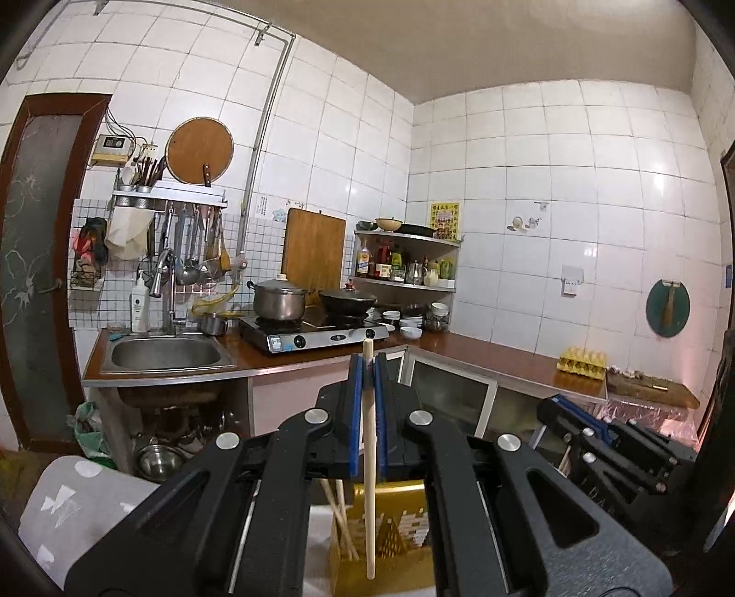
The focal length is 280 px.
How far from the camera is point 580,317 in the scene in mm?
1348

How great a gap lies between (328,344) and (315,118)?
139.4 cm

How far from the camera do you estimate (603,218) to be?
4.023 ft

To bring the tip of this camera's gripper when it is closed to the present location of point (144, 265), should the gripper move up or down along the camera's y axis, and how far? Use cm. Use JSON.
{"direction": "up", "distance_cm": 15.9}

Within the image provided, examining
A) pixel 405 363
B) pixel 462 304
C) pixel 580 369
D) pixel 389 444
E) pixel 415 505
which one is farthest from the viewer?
pixel 462 304

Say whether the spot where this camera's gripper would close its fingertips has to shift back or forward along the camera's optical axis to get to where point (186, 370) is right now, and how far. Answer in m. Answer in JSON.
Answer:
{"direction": "forward", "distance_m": 0.639}

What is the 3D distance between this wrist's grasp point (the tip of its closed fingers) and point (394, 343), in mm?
1444

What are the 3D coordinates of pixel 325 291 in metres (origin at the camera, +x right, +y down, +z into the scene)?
(-0.223, -0.005, 1.521)

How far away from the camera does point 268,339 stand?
1038 mm

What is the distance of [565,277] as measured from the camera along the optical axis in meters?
1.425

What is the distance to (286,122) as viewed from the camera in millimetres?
1428

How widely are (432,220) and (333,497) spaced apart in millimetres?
2097

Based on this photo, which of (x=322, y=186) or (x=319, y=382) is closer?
(x=319, y=382)

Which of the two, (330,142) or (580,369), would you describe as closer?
(580,369)

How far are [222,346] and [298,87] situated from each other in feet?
5.179

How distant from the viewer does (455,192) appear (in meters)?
1.975

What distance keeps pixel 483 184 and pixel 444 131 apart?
0.623 metres

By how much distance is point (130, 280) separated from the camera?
983 millimetres

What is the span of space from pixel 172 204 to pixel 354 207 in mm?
1206

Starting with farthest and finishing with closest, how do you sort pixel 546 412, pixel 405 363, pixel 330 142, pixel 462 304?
pixel 462 304 → pixel 330 142 → pixel 405 363 → pixel 546 412

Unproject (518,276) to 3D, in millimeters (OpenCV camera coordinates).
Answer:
(974, -104, 1645)

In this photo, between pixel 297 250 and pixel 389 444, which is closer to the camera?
pixel 389 444

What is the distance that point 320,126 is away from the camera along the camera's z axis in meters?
1.600

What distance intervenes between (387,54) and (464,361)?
2096 millimetres

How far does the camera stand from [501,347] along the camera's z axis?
5.379 feet

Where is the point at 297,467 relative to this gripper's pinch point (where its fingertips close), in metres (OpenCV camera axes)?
(-0.015, 0.005, -0.077)

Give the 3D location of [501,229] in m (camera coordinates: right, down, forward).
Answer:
(0.899, -0.420, 1.730)
